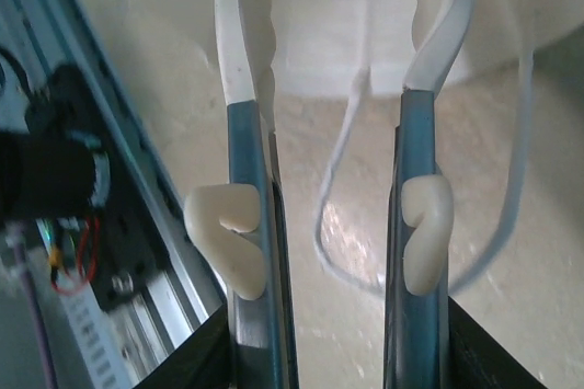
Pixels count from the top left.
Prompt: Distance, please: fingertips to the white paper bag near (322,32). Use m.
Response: 0.18

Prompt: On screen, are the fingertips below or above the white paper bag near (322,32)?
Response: below

